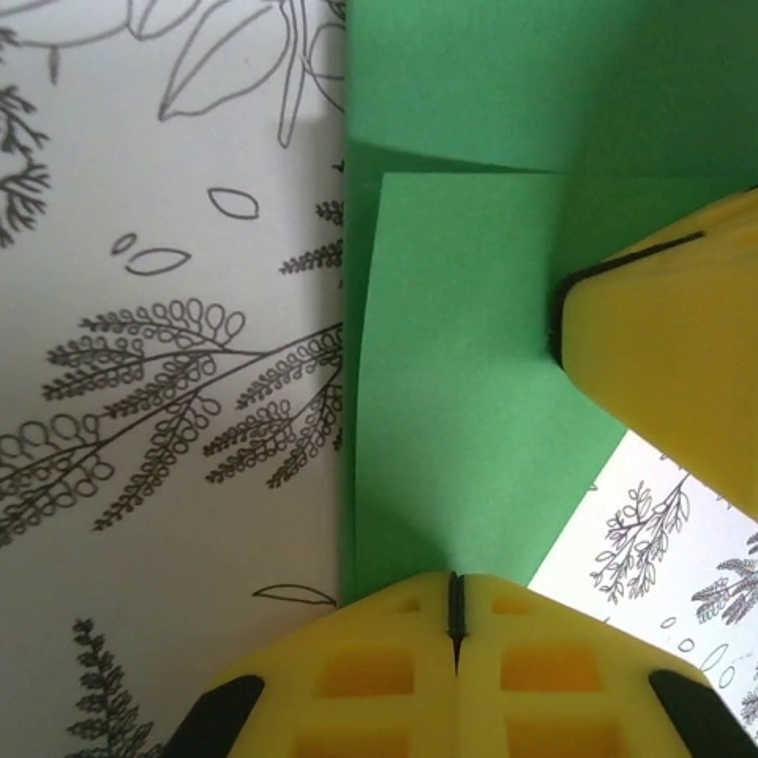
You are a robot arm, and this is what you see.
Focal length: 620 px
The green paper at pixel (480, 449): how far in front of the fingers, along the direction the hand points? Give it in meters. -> About 0.008 meters.
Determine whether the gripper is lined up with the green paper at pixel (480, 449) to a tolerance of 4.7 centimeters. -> yes
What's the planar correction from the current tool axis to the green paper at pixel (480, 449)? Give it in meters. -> Right 0.004 meters and up 0.023 meters.
